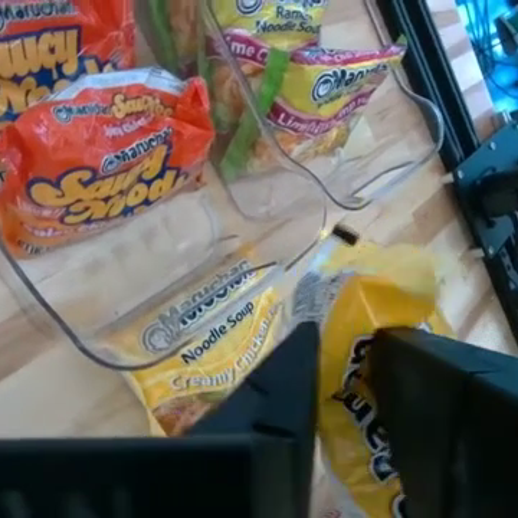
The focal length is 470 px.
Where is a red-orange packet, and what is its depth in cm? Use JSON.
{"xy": [105, 146], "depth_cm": 21.4}
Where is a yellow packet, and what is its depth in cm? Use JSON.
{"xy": [369, 287], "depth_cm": 10.3}
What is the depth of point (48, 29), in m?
0.234
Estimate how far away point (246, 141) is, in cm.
35.6
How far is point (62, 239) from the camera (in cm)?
26.1
